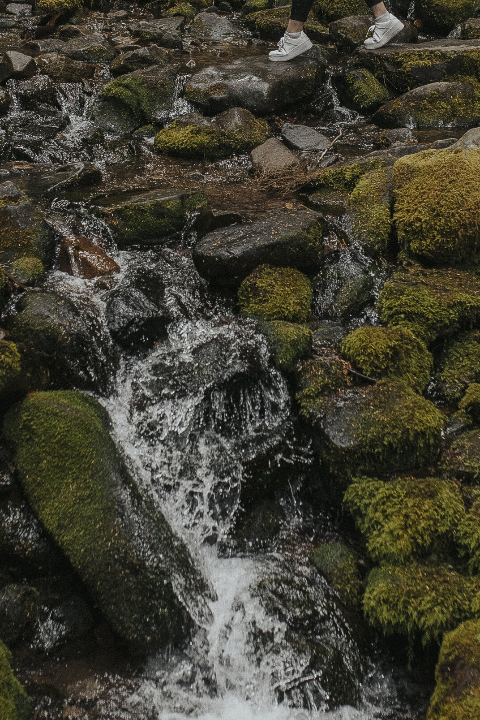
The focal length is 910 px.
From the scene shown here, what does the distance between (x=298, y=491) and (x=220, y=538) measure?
1.52 feet

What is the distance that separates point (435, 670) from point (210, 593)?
108cm

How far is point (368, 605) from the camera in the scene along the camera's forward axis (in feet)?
13.9

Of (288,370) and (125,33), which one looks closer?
(288,370)

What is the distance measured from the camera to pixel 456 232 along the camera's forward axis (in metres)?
5.48

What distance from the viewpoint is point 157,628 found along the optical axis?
4.30 meters

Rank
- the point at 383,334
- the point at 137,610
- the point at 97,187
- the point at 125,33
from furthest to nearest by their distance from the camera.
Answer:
1. the point at 125,33
2. the point at 97,187
3. the point at 383,334
4. the point at 137,610

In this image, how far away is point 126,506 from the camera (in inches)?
174

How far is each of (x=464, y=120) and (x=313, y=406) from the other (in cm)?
327

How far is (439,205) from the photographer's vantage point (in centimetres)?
554

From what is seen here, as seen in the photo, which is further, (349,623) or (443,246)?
(443,246)

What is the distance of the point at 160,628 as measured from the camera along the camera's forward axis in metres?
4.30

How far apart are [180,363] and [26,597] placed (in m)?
1.53

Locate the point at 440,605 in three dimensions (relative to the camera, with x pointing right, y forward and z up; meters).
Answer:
(0.85, 4.09, -1.01)

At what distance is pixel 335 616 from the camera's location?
4.37 meters

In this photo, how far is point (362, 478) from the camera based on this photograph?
463 cm

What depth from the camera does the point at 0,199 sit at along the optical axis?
18.9ft

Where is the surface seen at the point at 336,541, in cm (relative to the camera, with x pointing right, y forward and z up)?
(47, 465, -85)

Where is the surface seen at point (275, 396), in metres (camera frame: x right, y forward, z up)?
(0.19, 5.04, -0.18)

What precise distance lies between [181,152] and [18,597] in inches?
146

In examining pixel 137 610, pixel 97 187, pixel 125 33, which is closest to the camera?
pixel 137 610

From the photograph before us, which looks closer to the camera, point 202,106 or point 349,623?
point 349,623

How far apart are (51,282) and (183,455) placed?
53.8 inches
